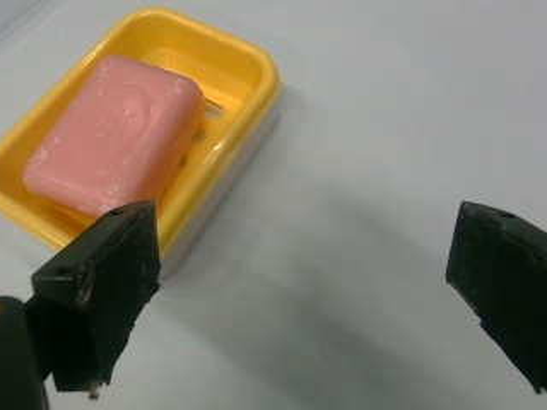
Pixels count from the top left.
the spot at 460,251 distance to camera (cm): 9.0
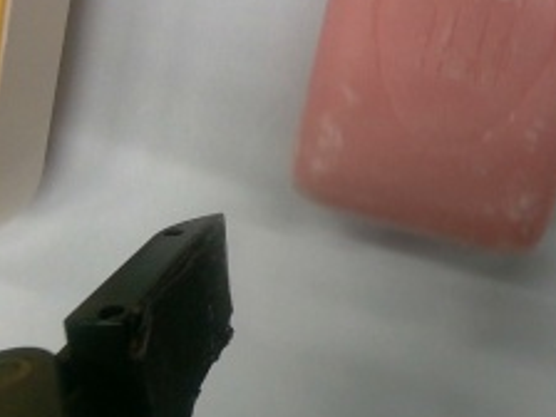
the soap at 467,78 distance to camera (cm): 9.4
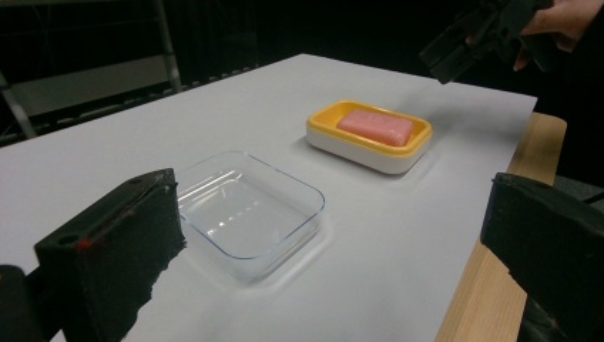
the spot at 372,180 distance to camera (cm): 32.3
